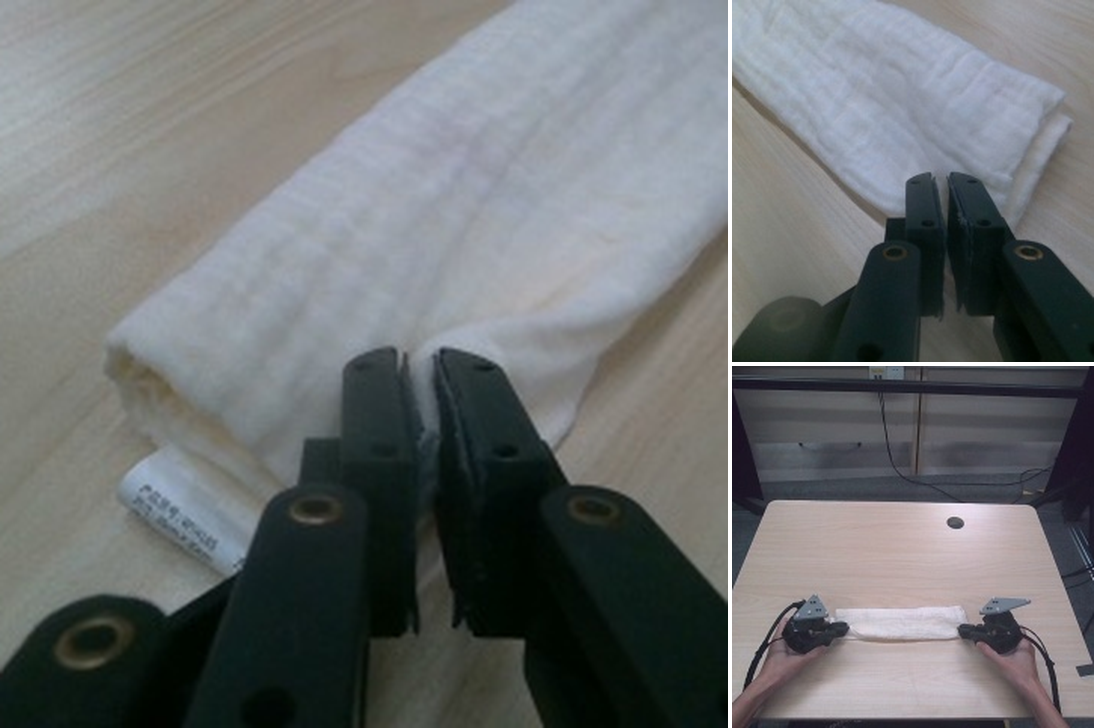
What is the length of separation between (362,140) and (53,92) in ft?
0.263

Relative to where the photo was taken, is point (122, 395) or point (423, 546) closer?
point (423, 546)

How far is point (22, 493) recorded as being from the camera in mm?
110

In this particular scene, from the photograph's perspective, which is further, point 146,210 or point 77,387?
point 146,210

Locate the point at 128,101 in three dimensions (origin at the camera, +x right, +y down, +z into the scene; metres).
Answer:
(-0.058, -0.064, 0.160)

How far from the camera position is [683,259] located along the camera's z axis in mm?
133

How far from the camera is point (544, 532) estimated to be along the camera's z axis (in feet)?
0.224

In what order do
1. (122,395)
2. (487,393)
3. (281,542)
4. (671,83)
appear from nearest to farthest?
(281,542) < (487,393) < (122,395) < (671,83)

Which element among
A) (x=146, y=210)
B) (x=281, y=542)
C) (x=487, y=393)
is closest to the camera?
(x=281, y=542)

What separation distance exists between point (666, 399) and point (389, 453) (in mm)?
75

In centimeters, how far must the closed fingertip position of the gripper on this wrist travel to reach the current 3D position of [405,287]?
2.1

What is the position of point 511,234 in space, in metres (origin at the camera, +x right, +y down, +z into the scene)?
(0.029, -0.026, 0.131)

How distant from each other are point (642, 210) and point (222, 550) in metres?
0.108

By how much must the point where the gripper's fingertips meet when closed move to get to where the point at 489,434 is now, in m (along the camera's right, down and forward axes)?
(0.007, 0.001, -0.036)

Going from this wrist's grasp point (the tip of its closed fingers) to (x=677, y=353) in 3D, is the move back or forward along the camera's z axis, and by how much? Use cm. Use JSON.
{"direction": "forward", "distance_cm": 2.0}

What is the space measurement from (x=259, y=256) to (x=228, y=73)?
0.254 ft

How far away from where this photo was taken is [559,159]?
14.8cm

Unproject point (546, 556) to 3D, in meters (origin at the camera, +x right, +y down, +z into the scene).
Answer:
(0.019, 0.020, 0.067)

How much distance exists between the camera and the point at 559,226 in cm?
13.4

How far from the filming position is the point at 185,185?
0.147 meters

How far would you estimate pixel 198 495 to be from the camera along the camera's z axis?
0.303 feet

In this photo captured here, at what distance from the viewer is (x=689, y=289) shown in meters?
0.138

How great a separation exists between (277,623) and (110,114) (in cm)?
14.2

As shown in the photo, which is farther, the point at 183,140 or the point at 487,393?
the point at 183,140

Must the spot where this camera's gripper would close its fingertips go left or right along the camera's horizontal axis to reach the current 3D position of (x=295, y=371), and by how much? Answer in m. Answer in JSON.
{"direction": "left", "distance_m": 0.018}

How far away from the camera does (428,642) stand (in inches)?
4.09

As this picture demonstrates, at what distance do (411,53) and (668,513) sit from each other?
0.433 ft
